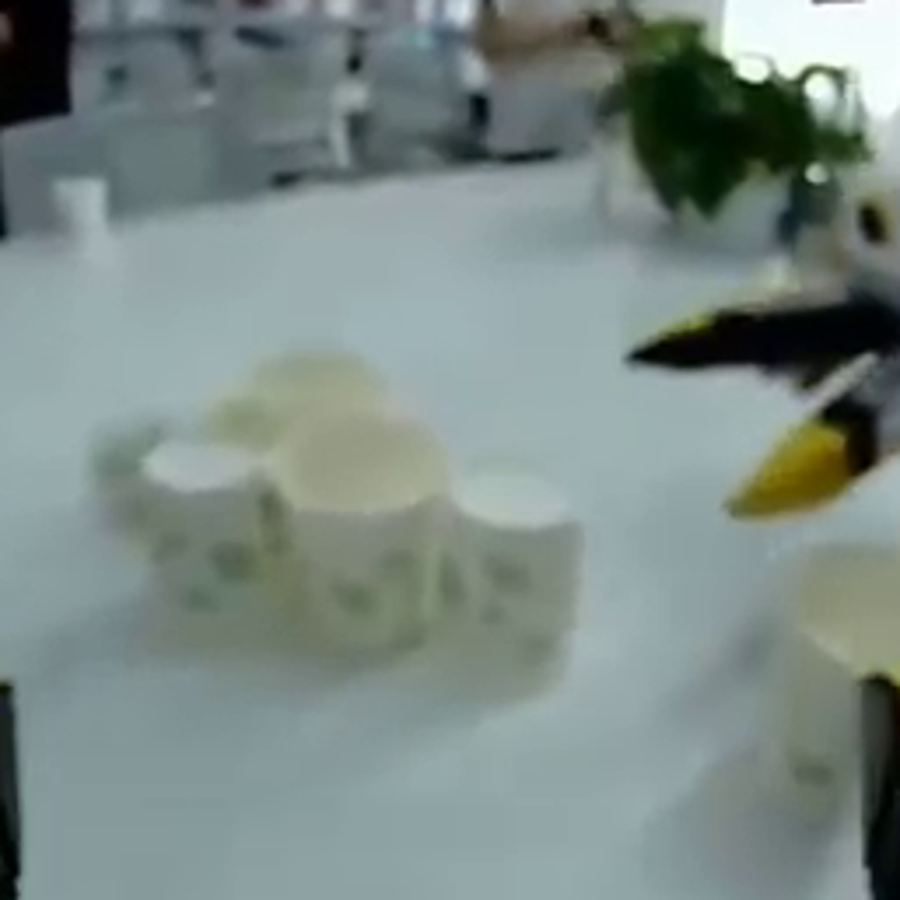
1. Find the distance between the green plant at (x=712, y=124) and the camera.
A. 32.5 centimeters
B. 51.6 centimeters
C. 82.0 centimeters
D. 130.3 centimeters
C.
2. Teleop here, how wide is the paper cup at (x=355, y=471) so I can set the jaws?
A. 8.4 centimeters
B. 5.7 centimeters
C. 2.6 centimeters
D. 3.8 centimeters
B.
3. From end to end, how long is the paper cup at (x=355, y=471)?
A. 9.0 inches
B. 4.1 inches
B.
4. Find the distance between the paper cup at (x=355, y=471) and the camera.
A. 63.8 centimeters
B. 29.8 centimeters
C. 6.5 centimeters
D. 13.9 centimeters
B.
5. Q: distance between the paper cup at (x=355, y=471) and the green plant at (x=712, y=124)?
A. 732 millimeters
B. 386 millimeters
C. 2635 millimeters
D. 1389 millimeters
A.
